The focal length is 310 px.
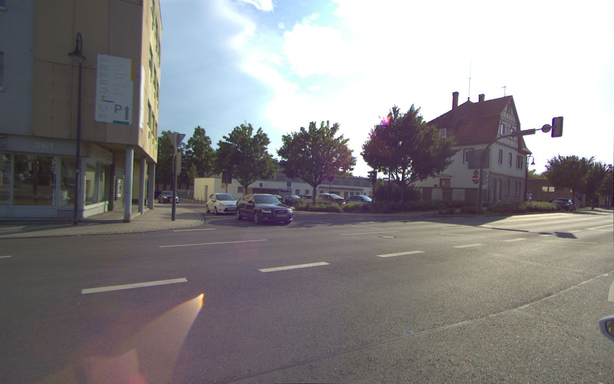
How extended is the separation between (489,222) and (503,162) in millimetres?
21996

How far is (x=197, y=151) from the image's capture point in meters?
73.0

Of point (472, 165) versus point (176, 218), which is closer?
point (176, 218)

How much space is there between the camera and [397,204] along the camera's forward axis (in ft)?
87.6

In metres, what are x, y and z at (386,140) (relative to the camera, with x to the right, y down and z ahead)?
(6.60, -4.47, 27.10)

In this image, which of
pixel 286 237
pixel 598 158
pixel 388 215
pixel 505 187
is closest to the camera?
pixel 286 237

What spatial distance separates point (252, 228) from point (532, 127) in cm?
2234

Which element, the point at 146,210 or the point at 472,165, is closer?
the point at 146,210

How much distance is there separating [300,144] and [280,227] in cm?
1487

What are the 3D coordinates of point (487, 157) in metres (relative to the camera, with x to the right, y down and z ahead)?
(18.31, -3.59, 32.33)

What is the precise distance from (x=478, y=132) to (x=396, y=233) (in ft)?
89.5

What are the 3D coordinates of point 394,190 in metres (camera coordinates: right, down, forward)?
(8.28, -0.34, 30.49)

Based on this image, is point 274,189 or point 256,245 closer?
point 256,245

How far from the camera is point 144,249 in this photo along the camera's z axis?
25.2 feet

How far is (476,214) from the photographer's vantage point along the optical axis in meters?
22.9

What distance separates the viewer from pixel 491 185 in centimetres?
3350

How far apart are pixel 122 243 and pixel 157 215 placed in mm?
8167

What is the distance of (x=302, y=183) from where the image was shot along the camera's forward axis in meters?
56.0

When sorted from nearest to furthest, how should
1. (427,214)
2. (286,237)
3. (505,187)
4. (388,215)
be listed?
(286,237) → (388,215) → (427,214) → (505,187)

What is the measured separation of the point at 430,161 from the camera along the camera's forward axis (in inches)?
1027

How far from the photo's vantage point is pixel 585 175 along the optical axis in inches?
1954

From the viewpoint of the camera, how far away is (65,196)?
14135mm

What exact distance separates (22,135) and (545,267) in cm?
1657
